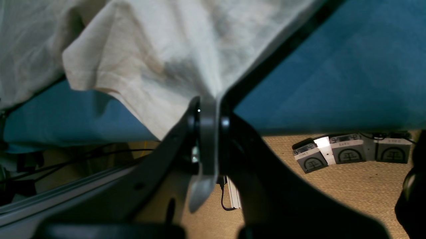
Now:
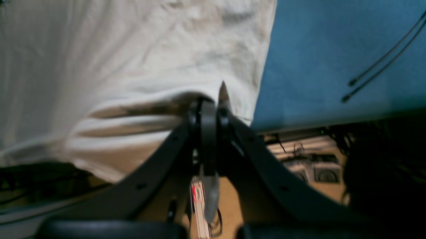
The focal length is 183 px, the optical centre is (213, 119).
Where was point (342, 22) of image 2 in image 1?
out of view
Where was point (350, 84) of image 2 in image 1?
out of view
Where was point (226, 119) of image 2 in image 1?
on the gripper
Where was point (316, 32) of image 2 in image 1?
out of view
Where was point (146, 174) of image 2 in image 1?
on the gripper
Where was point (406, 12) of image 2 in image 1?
out of view
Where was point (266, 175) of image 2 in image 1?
on the gripper
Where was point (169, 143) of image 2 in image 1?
on the gripper
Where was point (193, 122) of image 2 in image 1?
on the gripper
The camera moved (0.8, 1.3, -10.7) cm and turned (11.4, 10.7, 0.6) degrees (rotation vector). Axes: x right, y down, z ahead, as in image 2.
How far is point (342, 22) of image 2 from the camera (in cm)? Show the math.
Same point in image 1: out of view, so can't triangulate
Depth by eye ≈ 18.6 cm
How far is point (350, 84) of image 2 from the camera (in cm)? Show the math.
Same point in image 1: out of view, so can't triangulate
Depth by eye ≈ 18.0 cm
